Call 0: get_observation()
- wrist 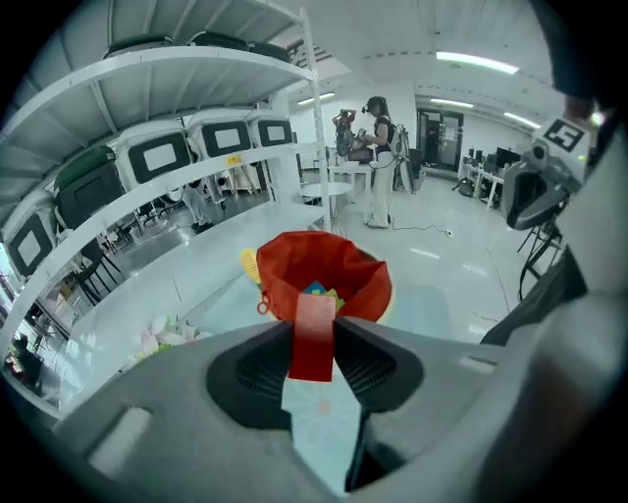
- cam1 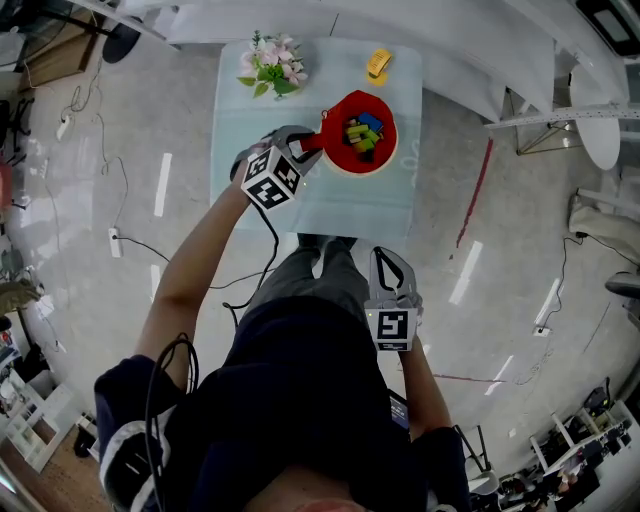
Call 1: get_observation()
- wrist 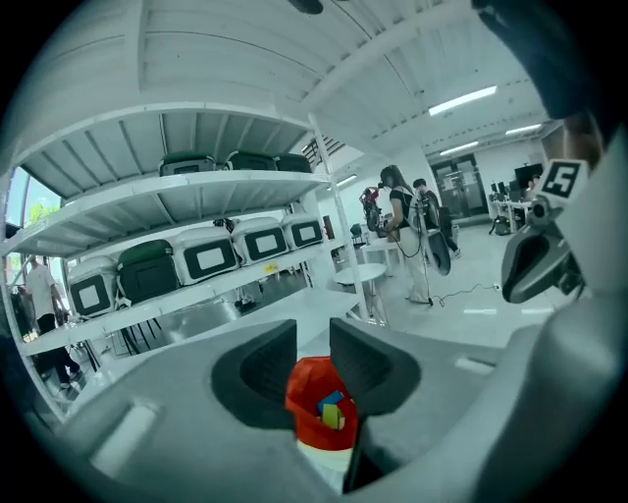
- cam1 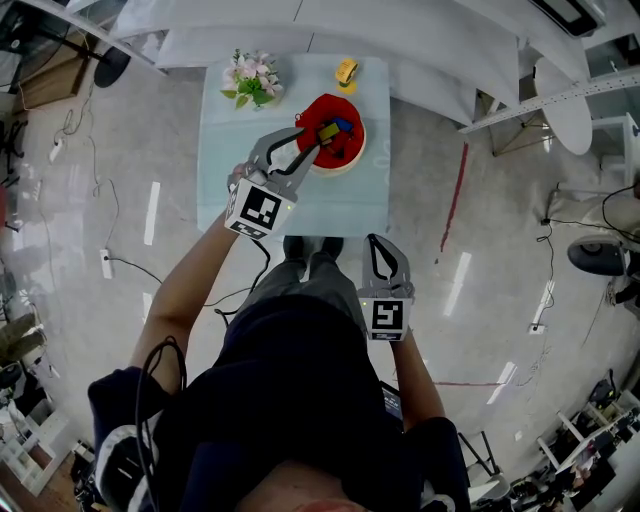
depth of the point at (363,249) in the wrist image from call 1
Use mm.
Approximately 2027 millimetres

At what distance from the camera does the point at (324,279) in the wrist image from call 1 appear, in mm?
Approximately 1438 millimetres

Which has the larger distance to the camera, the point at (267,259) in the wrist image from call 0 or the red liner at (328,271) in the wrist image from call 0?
The red liner at (328,271) in the wrist image from call 0

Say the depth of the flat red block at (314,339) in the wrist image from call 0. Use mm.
Approximately 107 millimetres

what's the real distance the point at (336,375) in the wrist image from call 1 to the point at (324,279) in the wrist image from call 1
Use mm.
Approximately 1198 millimetres

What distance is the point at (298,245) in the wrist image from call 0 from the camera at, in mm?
Approximately 252 millimetres

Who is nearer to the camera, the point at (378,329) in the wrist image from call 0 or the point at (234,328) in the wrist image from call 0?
The point at (378,329) in the wrist image from call 0

